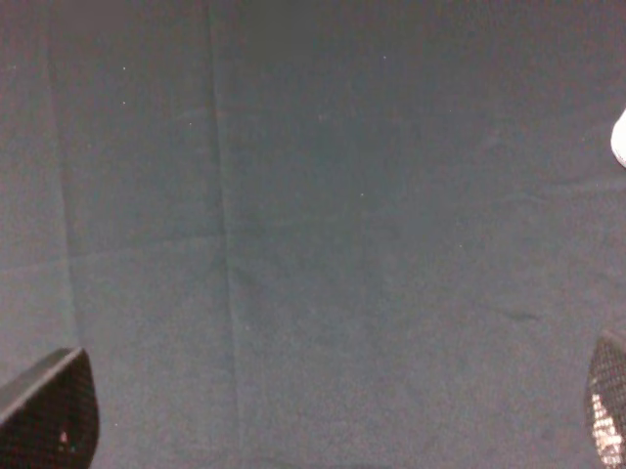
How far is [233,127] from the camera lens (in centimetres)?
44.6

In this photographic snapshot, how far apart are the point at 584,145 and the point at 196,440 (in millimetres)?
331

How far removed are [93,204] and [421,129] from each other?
24.1 centimetres

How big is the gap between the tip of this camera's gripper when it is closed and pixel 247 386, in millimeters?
238

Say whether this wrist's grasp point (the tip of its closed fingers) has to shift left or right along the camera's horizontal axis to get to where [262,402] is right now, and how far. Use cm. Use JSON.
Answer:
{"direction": "left", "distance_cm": 3.6}

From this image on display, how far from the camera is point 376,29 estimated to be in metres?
0.494

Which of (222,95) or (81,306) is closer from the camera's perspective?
(81,306)

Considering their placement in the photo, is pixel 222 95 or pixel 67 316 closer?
pixel 67 316

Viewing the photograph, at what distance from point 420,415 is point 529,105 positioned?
0.251 metres

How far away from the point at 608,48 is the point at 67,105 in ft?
1.398

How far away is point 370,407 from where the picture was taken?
34.4cm

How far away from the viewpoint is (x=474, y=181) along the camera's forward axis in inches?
16.50

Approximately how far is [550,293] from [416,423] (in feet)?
0.397

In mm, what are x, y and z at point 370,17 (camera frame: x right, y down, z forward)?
(43, -186, 501)

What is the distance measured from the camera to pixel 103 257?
1.291 feet

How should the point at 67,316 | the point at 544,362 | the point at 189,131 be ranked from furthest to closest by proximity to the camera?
the point at 189,131
the point at 67,316
the point at 544,362

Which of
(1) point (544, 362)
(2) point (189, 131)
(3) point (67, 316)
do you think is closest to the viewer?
(1) point (544, 362)

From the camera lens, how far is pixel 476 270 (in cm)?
38.5

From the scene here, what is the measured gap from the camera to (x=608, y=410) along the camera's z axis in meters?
0.093

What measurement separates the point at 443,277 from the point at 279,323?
11.0 centimetres

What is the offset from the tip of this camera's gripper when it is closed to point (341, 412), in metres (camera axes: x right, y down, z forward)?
(0.010, 0.070, 0.219)

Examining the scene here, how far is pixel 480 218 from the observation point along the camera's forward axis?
0.404 meters

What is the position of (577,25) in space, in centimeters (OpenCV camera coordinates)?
(21.1, -17.4, 48.9)

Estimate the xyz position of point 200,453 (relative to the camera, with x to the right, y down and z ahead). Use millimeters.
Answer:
(-66, 120, 332)

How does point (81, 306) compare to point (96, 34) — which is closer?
point (81, 306)

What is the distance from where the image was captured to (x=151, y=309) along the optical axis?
37.5 cm

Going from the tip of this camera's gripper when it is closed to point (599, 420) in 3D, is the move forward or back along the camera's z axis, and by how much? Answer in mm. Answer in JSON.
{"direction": "back", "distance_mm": 28}
